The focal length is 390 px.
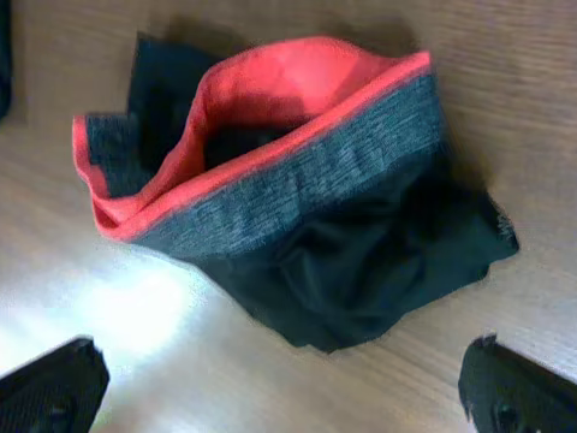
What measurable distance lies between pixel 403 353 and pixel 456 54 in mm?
189

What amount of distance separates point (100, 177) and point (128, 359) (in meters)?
0.231

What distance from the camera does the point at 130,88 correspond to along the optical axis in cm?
30.9

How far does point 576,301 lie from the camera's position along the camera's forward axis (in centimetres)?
21.3

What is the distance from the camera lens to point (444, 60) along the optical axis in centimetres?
22.6

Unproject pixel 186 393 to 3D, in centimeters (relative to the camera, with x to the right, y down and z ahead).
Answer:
(-9.7, 16.9, 37.0)

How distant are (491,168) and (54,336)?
1.630 ft

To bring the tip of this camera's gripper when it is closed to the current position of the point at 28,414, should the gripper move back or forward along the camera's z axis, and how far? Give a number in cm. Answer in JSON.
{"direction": "back", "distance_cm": 2.7}

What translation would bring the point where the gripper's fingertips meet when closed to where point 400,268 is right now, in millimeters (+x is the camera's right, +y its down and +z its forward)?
(59, -8, 104)

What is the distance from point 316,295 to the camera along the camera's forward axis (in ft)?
0.677

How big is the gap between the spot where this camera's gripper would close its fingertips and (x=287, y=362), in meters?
0.228

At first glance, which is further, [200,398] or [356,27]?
[200,398]

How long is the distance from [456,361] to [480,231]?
4.06 inches

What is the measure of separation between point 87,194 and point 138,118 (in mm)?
144

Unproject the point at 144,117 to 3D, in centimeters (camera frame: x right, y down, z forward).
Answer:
(-11.1, -7.6, 29.7)

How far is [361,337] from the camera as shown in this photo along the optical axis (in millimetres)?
235

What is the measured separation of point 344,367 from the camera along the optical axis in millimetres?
285

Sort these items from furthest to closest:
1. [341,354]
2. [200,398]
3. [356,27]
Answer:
1. [200,398]
2. [341,354]
3. [356,27]

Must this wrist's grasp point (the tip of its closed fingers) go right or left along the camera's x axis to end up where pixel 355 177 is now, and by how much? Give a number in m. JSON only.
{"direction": "right", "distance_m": 0.037}

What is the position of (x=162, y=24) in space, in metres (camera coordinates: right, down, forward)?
(-0.103, -0.158, 0.317)

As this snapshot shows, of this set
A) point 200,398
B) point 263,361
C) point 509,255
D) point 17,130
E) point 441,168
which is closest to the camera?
point 509,255

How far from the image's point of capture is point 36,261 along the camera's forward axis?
459mm

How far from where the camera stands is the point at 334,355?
0.943ft

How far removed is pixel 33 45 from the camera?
0.401 meters

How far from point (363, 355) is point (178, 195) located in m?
0.171

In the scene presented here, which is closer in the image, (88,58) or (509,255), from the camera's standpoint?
(509,255)
